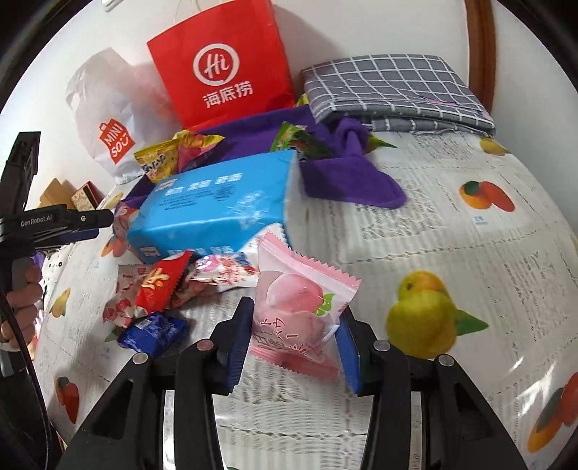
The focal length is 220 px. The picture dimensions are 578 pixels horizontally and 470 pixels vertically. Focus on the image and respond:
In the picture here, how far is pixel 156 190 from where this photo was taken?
19.3 centimetres

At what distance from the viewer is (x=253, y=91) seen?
0.320 metres

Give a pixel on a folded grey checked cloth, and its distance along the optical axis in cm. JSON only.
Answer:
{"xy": [390, 90], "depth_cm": 28.2}

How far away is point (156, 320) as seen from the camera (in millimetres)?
145

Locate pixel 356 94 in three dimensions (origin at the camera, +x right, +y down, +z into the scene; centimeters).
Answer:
(9.6, -23.1, 27.4)

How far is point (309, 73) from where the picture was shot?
35.0 cm

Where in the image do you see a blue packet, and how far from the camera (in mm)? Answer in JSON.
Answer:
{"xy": [155, 331], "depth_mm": 135}

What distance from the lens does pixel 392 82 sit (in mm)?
304

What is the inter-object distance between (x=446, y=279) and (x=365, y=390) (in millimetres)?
117

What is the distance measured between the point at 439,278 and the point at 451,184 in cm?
12.7

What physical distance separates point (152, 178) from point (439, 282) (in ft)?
1.139

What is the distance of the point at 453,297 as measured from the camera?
126 millimetres

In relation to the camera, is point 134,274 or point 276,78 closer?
point 134,274

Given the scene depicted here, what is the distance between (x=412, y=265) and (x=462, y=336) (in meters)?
0.067

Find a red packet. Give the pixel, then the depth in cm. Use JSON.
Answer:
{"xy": [159, 286], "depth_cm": 14.0}

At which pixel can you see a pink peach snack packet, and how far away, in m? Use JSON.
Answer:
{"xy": [300, 297], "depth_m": 0.104}

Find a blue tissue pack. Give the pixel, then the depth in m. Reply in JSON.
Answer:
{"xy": [217, 203], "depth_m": 0.148}

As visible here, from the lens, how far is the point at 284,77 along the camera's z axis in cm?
30.4

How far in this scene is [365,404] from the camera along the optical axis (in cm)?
9.9

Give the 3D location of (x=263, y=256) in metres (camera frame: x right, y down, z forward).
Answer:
(-0.014, 0.005, 0.107)

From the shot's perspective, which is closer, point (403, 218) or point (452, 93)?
point (403, 218)

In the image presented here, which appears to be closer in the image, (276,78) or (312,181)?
(312,181)
